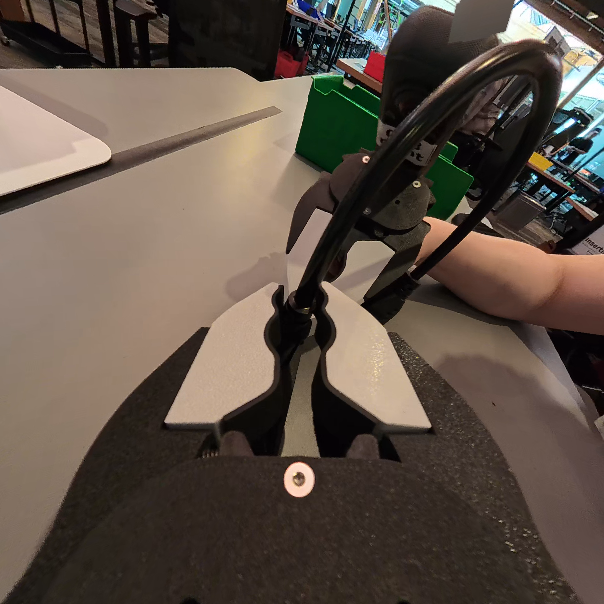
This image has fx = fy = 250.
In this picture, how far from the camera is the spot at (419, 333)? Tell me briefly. 26.9 centimeters, roughly.
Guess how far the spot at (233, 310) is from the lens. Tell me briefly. Its depth is about 10.4 centimeters.
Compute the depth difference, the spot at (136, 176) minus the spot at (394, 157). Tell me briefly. Roughly 16.5 centimeters farther from the camera.
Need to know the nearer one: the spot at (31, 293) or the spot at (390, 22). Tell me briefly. The spot at (31, 293) is closer.
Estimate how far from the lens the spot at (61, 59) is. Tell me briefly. 154.0 centimeters or so.
